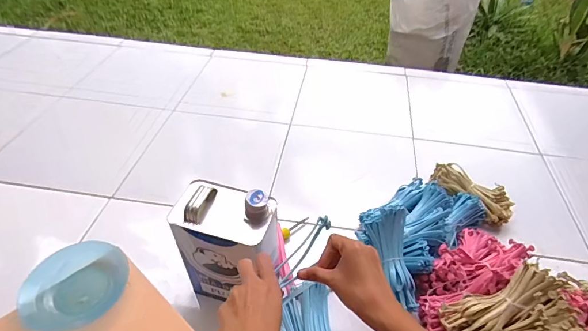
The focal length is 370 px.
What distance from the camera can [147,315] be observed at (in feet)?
1.519

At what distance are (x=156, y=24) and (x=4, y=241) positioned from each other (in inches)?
57.96

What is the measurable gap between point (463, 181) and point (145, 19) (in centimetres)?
195.5

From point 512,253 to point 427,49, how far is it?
1086 mm

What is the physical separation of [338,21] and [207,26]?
0.784 metres

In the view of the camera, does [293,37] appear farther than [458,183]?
Yes

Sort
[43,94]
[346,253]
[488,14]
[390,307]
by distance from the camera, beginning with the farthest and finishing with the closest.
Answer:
[488,14]
[43,94]
[346,253]
[390,307]

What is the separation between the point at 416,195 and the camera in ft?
2.906

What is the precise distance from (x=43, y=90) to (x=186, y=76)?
1.560 ft

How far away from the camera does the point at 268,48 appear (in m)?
2.019

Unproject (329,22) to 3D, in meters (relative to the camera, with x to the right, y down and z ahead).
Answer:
(0.216, -0.868, 2.233)

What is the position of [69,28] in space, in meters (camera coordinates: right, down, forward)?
(-1.174, -0.717, 1.978)

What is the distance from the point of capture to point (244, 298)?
36.8 centimetres

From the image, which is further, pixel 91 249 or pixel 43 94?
pixel 43 94

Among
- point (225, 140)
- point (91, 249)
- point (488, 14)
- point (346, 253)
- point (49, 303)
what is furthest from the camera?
point (488, 14)

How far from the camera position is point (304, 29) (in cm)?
216.9

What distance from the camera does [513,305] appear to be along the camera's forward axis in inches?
22.72

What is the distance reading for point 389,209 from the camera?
28.27 inches

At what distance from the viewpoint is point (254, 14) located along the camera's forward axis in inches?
87.88

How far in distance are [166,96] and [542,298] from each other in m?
1.168

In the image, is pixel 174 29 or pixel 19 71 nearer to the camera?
pixel 19 71

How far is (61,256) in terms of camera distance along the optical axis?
0.523 m

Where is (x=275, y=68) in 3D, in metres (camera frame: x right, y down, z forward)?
(-0.068, -0.363, 1.383)
